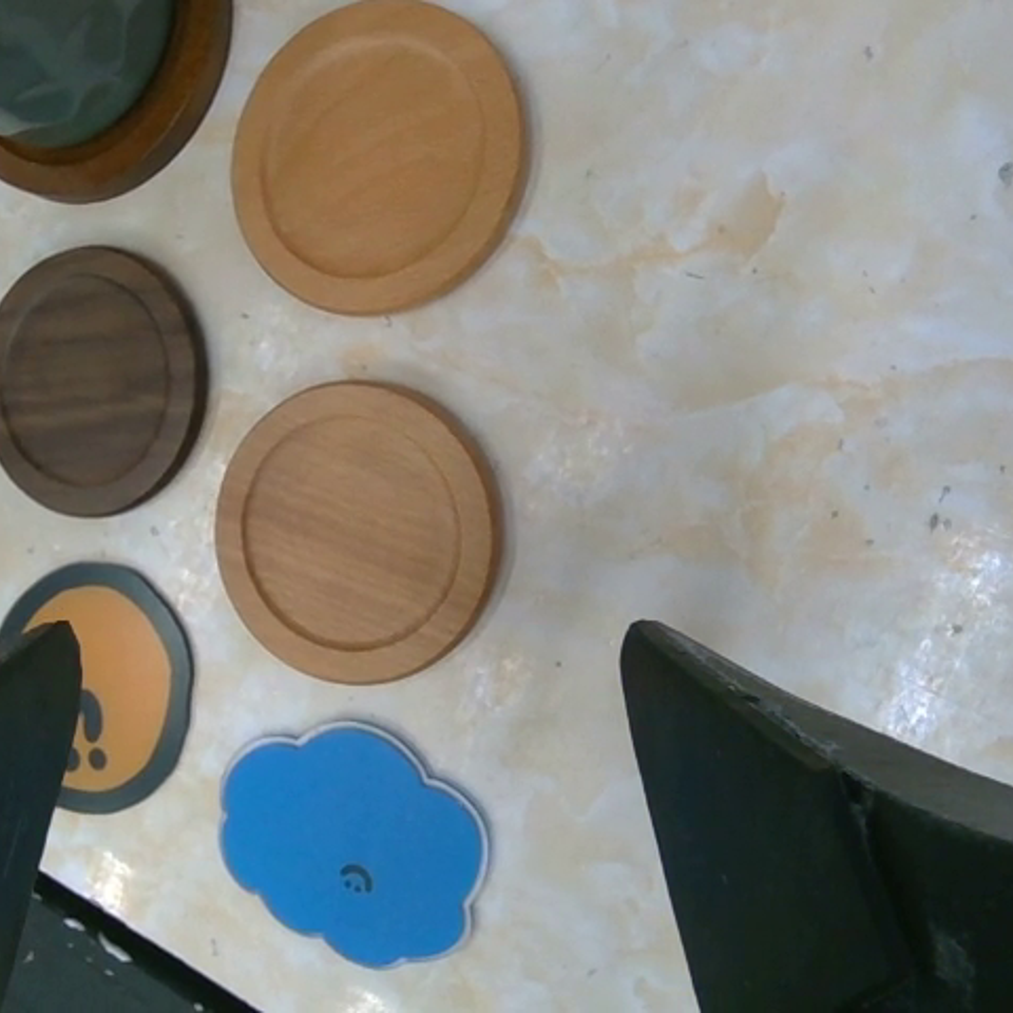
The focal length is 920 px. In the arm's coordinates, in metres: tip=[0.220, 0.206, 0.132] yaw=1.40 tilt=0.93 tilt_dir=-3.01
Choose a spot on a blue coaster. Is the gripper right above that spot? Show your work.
Blue coaster: pixel (351, 834)
Where the gripper would land: (509, 587)
Gap right in the picture ≈ -0.049 m
Gap up in the picture ≈ -0.079 m
Picture right, in the arm's axes = (cos(yaw), sin(yaw)) = (cos(1.40), sin(1.40)) = (0.170, 0.985)
Picture up, in the arm's axes = (-sin(yaw), cos(yaw)) = (-0.985, 0.170)
Move = gap right * picture right + gap up * picture up = -0.049 * (0.170, 0.985) + (-0.079) * (-0.985, 0.170) = (0.069, -0.062) m
Goal = tip + move = (0.220, 0.206) + (0.069, -0.062) = (0.289, 0.144) m
Distance to move = sqrt(0.069^2 + (-0.062)^2) = 0.093 m
Lined up (within 0.02 m)? 0.093 >= 0.02, so no
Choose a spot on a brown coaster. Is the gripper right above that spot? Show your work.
Brown coaster: pixel (357, 501)
Where the gripper would land: (509, 587)
Gap right in the picture ≈ -0.044 m
Gap up in the picture ≈ 0.024 m
Picture right, in the arm's axes = (cos(yaw), sin(yaw)) = (cos(1.40), sin(1.40)) = (0.170, 0.985)
Picture up, in the arm's axes = (-sin(yaw), cos(yaw)) = (-0.985, 0.170)
Move = gap right * picture right + gap up * picture up = -0.044 * (0.170, 0.985) + 0.024 * (-0.985, 0.170) = (-0.031, -0.039) m
Goal = tip + move = (0.220, 0.206) + (-0.031, -0.039) = (0.189, 0.167) m
Distance to move = sqrt((-0.031)^2 + (-0.039)^2) = 0.050 m
Lined up (within 0.02 m)? 0.050 >= 0.02, so no
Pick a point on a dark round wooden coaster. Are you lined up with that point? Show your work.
Dark round wooden coaster: pixel (91, 349)
Where the gripper would land: (509, 587)
Gap right in the picture ≈ -0.139 m
Gap up in the picture ≈ 0.075 m
Picture right, in the arm's axes = (cos(yaw), sin(yaw)) = (cos(1.40), sin(1.40)) = (0.170, 0.985)
Picture up, in the arm's axes = (-sin(yaw), cos(yaw)) = (-0.985, 0.170)
Move = gap right * picture right + gap up * picture up = -0.139 * (0.170, 0.985) + 0.075 * (-0.985, 0.170) = (-0.098, -0.124) m
Goal = tip + move = (0.220, 0.206) + (-0.098, -0.124) = (0.122, 0.082) m
Distance to move = sqrt((-0.098)^2 + (-0.124)^2) = 0.158 m
Lined up (within 0.02 m)? 0.158 >= 0.02, so no
